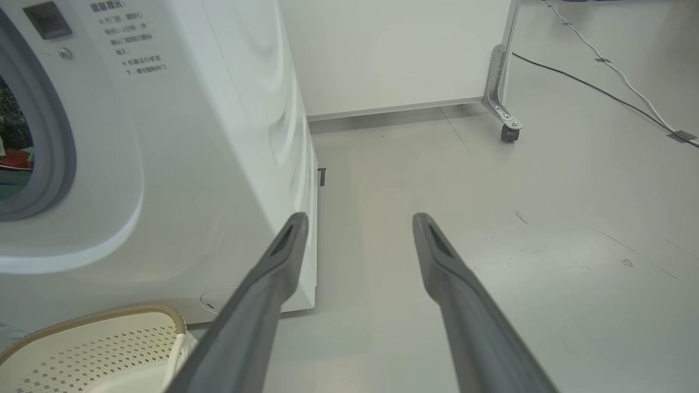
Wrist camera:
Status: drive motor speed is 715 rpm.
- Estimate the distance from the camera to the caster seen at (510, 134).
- 73.3 cm
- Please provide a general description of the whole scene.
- A white front-loading machine with a round door stands on the left, with a light-coloured perforated basket in front of it. A white panel on a metal stand with a wheel is in the background, and cables run across the pale floor at the upper right. Two grey gripper fingers extend into view from the bottom.
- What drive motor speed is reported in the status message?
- The reported drive motor speed is 715 rpm.
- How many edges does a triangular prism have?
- A triangular prism has nine edges.
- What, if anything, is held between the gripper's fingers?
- Nothing; the fingers are empty
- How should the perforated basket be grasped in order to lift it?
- Gently, by its rim
